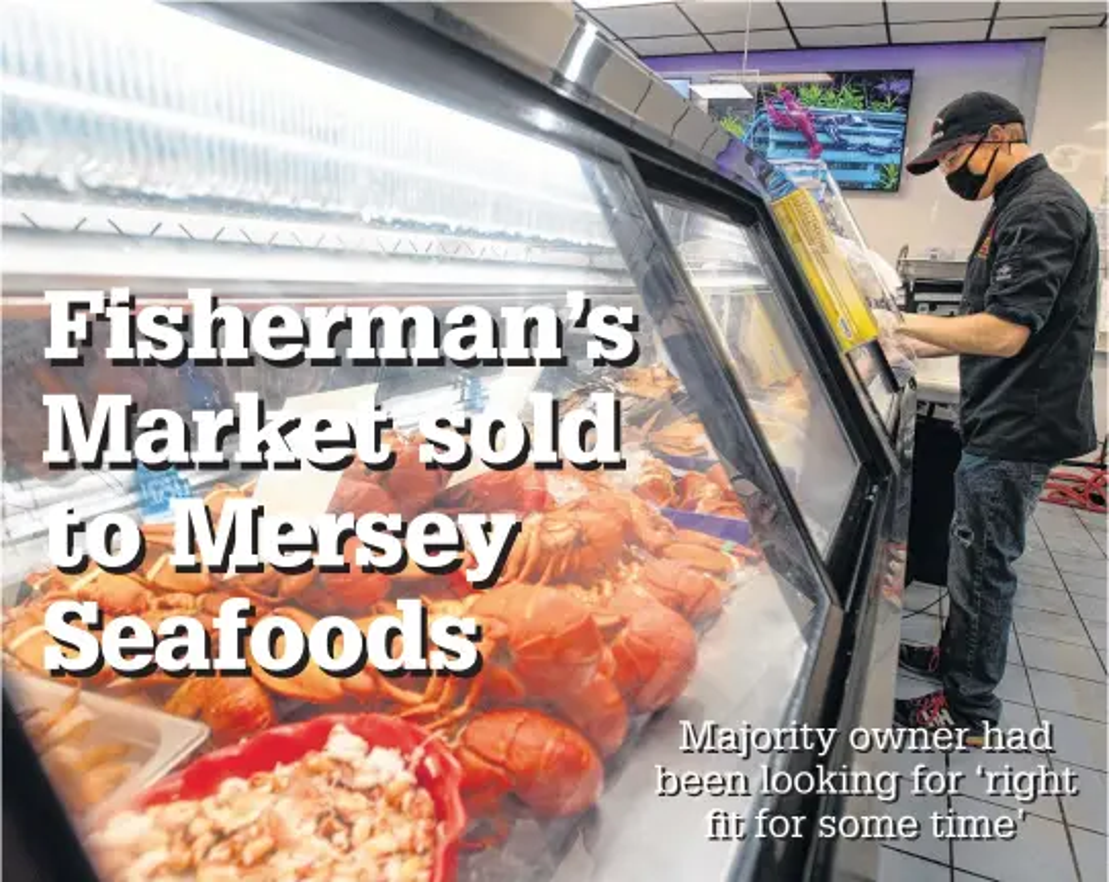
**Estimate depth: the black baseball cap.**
2.49 meters

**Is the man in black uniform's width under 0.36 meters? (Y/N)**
N

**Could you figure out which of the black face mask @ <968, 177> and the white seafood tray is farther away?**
the black face mask

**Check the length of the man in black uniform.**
1.57 meters

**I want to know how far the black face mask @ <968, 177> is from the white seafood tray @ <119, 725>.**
2.35 meters

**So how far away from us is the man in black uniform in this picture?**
2.44 meters

